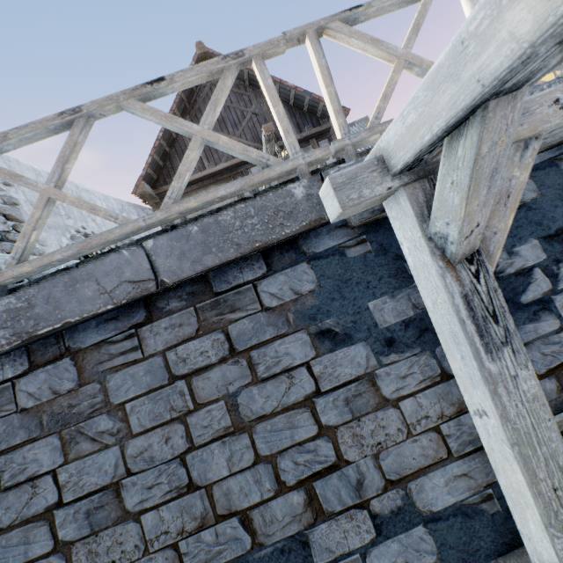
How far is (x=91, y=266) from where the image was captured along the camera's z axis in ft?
6.76

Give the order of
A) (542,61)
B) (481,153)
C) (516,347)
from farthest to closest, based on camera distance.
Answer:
1. (516,347)
2. (481,153)
3. (542,61)

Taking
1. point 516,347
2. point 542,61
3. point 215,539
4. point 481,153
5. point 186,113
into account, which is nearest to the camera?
point 542,61

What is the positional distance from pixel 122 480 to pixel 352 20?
3.97 metres

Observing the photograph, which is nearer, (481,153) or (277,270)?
(481,153)

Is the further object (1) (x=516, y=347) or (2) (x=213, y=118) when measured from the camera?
(2) (x=213, y=118)

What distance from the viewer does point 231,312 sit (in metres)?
2.23

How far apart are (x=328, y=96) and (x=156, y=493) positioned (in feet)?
10.6

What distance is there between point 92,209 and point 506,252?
10.7 ft

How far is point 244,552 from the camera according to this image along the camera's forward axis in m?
1.92

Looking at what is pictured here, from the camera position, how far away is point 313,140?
8336 mm

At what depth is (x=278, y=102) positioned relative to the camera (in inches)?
87.4

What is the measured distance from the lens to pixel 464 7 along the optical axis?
1709 centimetres

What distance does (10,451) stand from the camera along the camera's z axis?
2084 mm

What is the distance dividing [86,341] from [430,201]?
8.44ft

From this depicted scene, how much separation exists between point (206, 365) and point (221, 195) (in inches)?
51.6

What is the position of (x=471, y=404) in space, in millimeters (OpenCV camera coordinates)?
(1071, 693, 1591)

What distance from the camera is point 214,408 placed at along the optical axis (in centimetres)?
210

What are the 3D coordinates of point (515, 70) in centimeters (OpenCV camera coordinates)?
(61, -55, 74)

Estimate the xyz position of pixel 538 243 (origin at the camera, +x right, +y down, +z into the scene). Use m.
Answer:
(2.07, -0.31, 2.26)

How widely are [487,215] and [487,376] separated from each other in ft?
2.56

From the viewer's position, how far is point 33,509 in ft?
6.58

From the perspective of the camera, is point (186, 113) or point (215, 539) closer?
point (215, 539)
